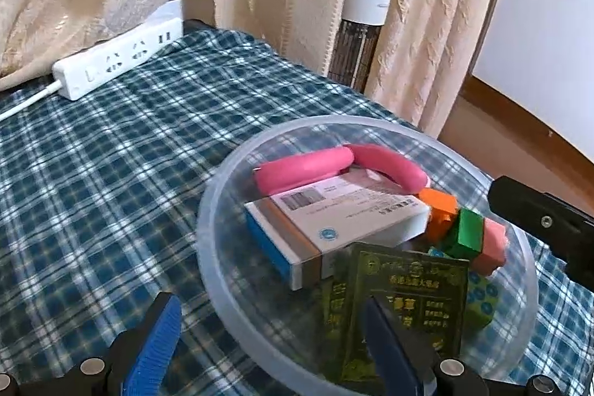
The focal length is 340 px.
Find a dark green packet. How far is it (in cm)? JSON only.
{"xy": [424, 289], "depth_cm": 14.7}
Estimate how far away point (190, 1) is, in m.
0.478
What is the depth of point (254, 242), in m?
0.215
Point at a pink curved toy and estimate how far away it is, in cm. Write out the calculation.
Pixel: (291, 171)
Opposite edges: (255, 182), (353, 154)
Apparent size = √((353 - 255)² + (182 - 154)²) = 102 px
Physical size ≈ 7.0 cm
Depth = focal length × physical size / apparent size = 340 × 7.0 / 102 = 23.3 cm
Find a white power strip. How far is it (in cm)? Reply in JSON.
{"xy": [88, 69], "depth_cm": 31.7}
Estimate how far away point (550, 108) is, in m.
1.703
